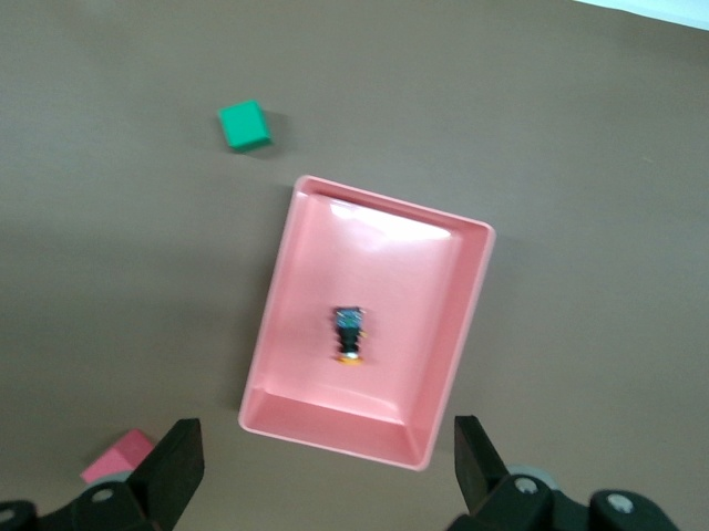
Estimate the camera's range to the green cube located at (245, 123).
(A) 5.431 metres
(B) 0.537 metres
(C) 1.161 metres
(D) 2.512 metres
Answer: B
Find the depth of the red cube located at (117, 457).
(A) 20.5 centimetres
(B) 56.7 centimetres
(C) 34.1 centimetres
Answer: B
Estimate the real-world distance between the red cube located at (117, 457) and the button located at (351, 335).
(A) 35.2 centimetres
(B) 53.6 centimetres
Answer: A
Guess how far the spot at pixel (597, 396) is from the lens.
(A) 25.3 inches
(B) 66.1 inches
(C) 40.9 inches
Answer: A
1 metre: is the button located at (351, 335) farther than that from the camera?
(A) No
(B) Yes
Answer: A
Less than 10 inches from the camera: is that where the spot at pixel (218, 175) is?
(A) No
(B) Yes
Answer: A
